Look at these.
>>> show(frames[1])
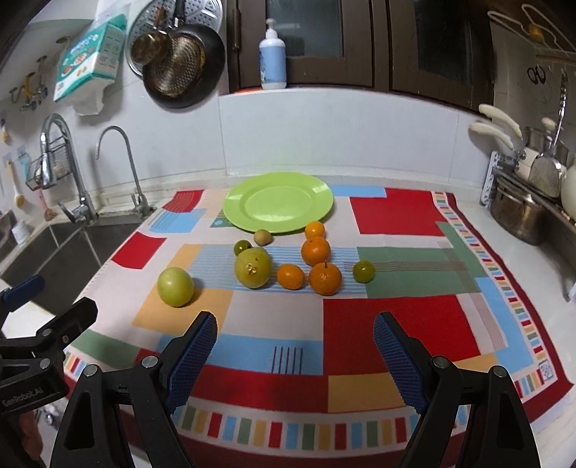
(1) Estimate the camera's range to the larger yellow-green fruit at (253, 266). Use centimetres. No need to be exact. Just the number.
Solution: 27
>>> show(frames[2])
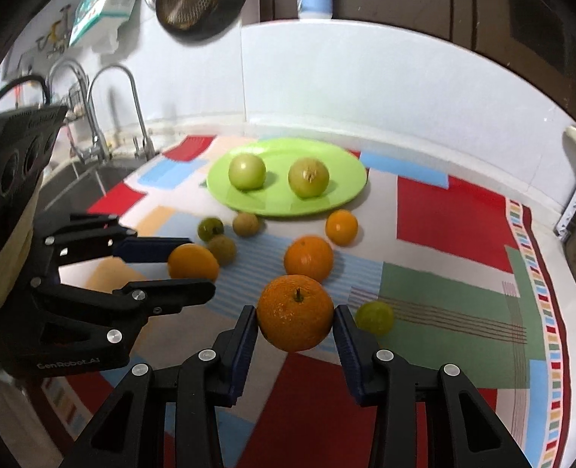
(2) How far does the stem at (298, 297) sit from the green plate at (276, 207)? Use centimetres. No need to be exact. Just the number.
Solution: 17
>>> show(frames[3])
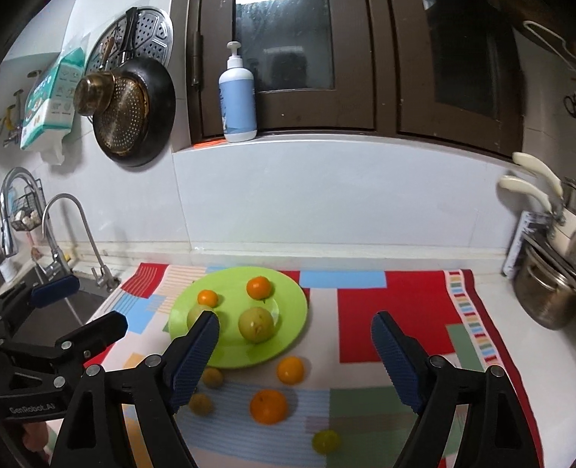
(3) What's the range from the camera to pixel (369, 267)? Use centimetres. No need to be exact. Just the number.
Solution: 42
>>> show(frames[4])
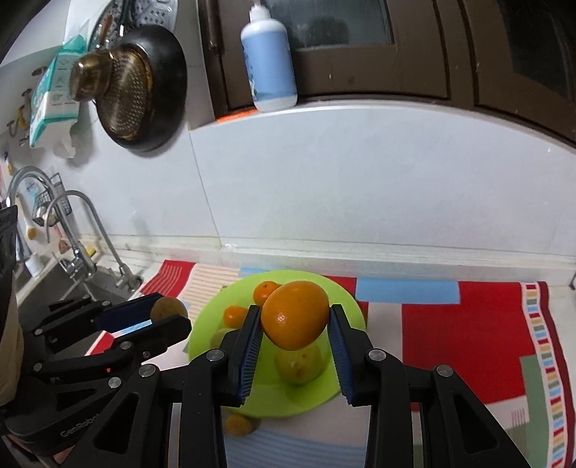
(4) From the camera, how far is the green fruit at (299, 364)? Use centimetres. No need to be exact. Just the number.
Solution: 19
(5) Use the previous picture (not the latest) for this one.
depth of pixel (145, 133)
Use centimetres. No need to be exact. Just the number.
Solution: 33
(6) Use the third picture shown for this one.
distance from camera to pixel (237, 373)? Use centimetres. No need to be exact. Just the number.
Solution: 26
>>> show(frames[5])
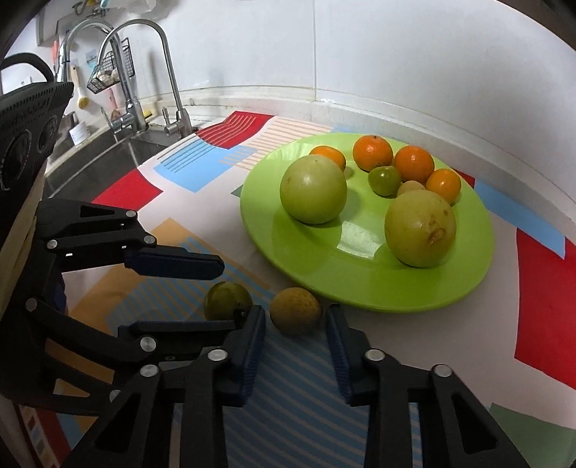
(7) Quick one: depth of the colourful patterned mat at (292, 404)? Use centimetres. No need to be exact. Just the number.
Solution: 10
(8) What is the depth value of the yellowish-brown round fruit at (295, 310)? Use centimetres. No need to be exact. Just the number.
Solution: 11
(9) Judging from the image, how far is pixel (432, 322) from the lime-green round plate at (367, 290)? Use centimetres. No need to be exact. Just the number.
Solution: 5
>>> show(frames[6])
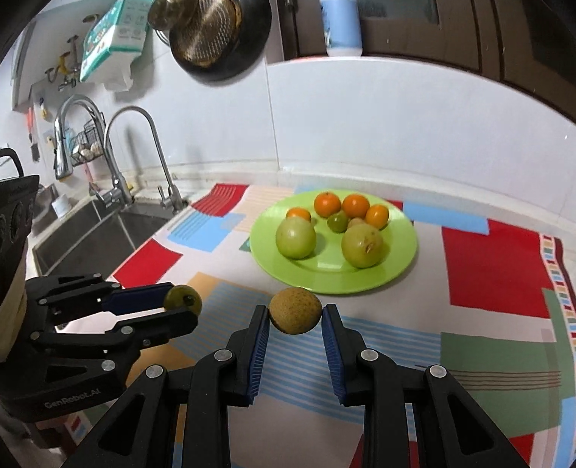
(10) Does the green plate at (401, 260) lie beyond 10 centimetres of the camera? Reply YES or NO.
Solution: YES.
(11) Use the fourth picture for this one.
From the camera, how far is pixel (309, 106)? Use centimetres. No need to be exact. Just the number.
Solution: 26
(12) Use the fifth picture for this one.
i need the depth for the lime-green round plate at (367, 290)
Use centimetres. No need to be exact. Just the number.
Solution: 12
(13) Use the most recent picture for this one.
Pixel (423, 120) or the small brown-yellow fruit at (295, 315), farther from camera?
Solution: pixel (423, 120)
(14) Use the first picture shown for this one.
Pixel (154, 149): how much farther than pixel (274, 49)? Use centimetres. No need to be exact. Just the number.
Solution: 14
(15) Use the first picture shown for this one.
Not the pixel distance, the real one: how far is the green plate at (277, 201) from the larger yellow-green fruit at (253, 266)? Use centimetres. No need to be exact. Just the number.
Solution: 24
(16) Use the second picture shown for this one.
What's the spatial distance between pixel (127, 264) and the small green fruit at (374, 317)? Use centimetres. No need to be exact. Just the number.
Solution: 25
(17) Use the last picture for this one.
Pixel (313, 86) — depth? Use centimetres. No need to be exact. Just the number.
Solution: 32
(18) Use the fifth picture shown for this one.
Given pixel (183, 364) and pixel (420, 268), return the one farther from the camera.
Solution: pixel (420, 268)
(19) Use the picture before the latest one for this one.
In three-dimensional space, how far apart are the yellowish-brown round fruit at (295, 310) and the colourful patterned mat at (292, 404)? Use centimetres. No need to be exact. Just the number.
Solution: 5
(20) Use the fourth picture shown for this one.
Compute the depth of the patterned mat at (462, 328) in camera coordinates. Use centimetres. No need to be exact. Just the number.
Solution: 22
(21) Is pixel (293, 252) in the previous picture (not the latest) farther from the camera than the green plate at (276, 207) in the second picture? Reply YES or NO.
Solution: NO.
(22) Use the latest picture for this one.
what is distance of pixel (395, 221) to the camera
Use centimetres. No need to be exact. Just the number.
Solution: 31
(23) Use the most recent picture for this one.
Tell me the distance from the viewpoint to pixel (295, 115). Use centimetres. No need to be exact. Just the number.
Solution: 37
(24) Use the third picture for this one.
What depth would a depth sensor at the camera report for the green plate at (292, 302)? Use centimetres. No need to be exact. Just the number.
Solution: 36
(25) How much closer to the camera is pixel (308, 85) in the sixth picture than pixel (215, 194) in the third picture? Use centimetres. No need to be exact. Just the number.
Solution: 9
